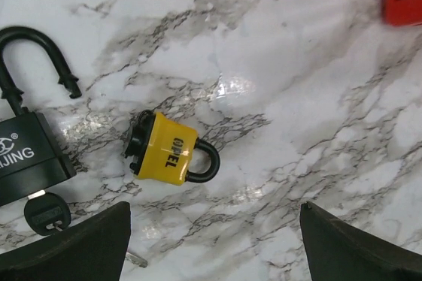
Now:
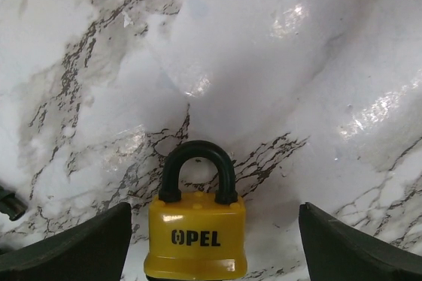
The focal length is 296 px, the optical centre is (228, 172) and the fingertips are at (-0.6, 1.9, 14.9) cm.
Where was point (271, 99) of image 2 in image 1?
[261, 92]
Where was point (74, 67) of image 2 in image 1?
[166, 25]
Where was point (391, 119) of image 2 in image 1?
[310, 127]
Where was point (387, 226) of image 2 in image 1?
[295, 188]
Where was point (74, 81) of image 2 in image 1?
[162, 32]
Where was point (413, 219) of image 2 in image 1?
[307, 188]
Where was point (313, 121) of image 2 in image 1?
[276, 113]
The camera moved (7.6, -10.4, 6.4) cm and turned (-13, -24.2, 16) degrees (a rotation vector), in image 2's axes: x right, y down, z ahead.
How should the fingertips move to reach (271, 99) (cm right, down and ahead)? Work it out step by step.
Match in image 1: (261, 92)
Lens distortion: small
Corrected for the turn = (261, 92) rotated by (13, 24.2, -16) degrees = (370, -32)
Parallax in y = -32 - 99 = -131 px
Pixels from centre = -32 - 172 = -204 px
Depth = (focal length · move down - pixels from centre · move ahead) / parallax = (296 · (-10.4) - (-204) · 6.4) / (-131) = (-3078.4 - (-1305.6)) / (-131) = -1772.8 / (-131) = 13.5 cm
Right of the camera = (x - centre x) · depth / focal length = (271 - 228) · 13.5 / 296 = 2.0 cm
Down from the camera = (y - centre y) · depth / focal length = (99 - 172) · 13.5 / 296 = -3.3 cm
Offset = (right, down, depth) - fingertips = (2.0, -3.3, 13.5) - (-0.6, 1.9, 14.9) = (2.6, -5.2, -1.4) cm
Between the fingers? no
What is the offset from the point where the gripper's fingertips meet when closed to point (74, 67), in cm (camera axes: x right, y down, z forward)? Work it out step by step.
Match in image 1: (166, 25)
Lens distortion: small
Corrected for the turn = (166, 25) rotated by (13, 24.2, -16) degrees = (239, -56)
Parallax in x = 239 - 74 = 165 px
Pixels from centre = 239 - 228 = 11 px
Depth = (focal length · move right - pixels from centre · move ahead) / parallax = (296 · 7.6 - 11 · 6.4) / 165 = (2249.6 - 70.4) / 165 = 2179.2 / 165 = 13.2 cm
Right of the camera ≈ -7.0 cm
Down from the camera ≈ -4.8 cm
Offset = (right, down, depth) - fingertips = (-7.0, -4.8, 13.2) - (-0.6, 1.9, 14.9) = (-6.4, -6.7, -1.7) cm
Between the fingers? no
